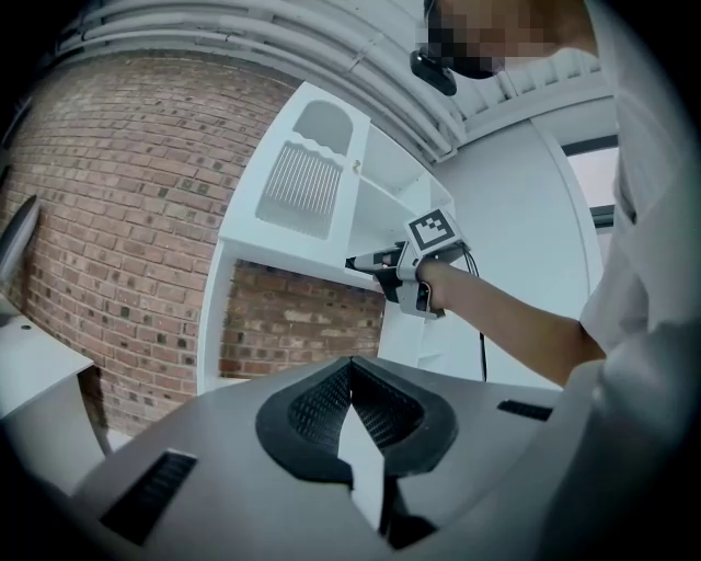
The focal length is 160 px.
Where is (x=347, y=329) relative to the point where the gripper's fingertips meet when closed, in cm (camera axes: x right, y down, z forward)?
(-1.8, 20.8, 69.5)

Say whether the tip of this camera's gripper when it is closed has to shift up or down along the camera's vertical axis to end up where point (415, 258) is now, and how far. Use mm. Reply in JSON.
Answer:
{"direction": "up", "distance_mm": 80}

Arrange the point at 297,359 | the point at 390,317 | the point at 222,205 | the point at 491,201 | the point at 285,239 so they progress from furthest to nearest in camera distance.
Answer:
the point at 491,201 → the point at 390,317 → the point at 297,359 → the point at 222,205 → the point at 285,239

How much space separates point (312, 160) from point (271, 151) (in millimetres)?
117

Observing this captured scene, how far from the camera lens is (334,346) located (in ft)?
2.503

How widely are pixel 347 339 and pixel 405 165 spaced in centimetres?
93.8

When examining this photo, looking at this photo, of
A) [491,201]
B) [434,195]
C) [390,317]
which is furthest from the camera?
[491,201]

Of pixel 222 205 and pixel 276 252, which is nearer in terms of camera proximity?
pixel 276 252

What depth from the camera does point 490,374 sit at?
0.787 metres

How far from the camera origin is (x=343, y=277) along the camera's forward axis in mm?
555

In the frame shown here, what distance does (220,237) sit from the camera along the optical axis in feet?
0.924

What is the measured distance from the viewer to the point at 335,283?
0.776m

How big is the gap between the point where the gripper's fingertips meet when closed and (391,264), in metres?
0.186

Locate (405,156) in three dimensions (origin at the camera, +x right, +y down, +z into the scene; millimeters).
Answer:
(272, -589, 675)

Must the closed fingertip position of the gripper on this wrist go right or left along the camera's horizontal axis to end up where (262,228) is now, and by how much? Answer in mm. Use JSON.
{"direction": "left", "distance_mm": 196}

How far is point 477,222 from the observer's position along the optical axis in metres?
1.073

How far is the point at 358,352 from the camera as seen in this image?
32.97 inches

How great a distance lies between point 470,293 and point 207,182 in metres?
0.887

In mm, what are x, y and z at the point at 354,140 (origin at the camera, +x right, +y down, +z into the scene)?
(15, -468, 472)

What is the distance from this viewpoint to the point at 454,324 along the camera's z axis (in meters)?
1.083

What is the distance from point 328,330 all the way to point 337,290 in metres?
0.192

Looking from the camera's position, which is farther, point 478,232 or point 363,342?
point 478,232

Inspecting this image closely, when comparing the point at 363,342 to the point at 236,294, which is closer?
the point at 236,294

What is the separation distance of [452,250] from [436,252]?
33 millimetres

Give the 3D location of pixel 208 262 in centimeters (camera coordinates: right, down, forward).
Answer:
(-52.1, -5.4, 50.1)

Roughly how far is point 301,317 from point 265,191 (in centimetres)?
51.1

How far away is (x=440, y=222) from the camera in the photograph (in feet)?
0.685
